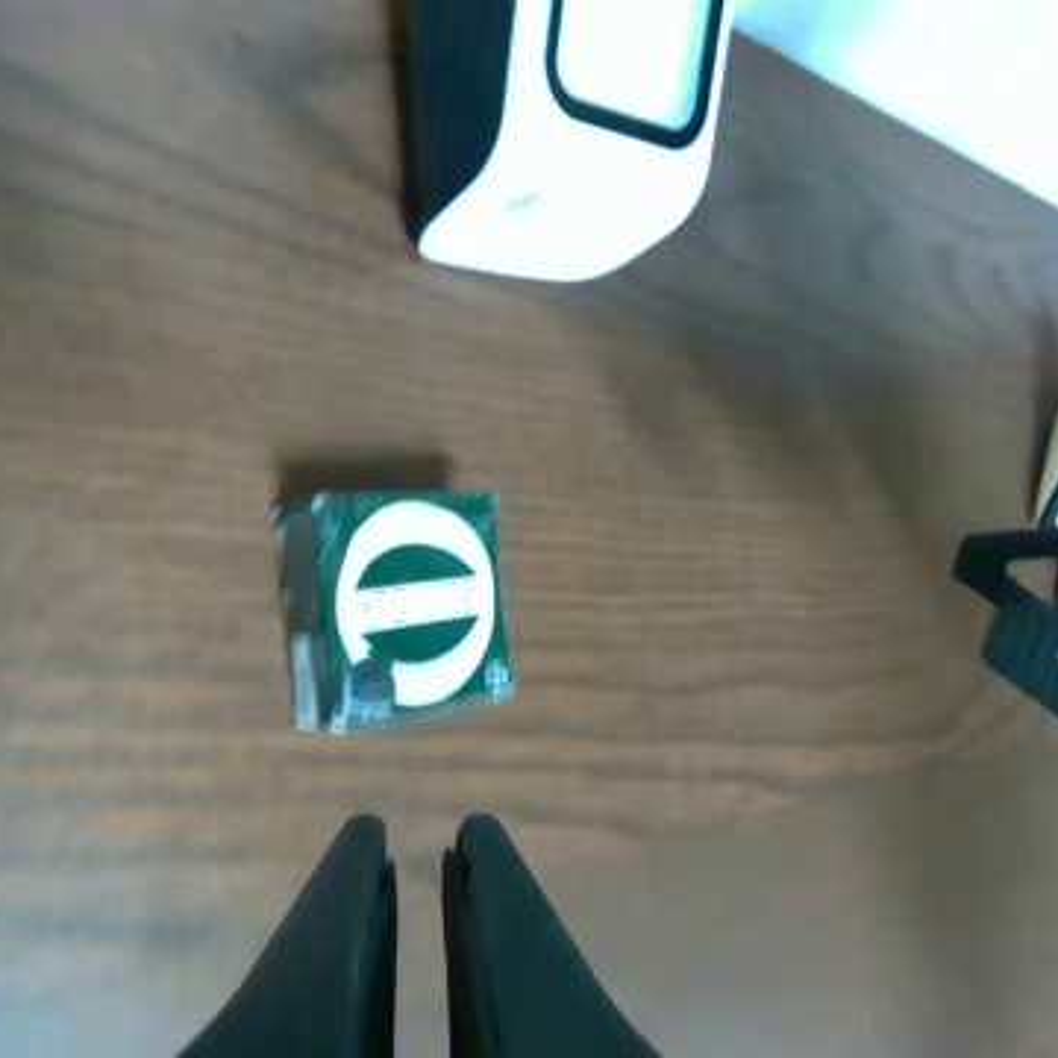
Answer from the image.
The breadth of the dark green Zam-Buk box seen at (389, 553) is about 66 millimeters.
Relative to the camera, the dark green Zam-Buk box seen at (389, 553) sits at a depth of 270 millimeters.
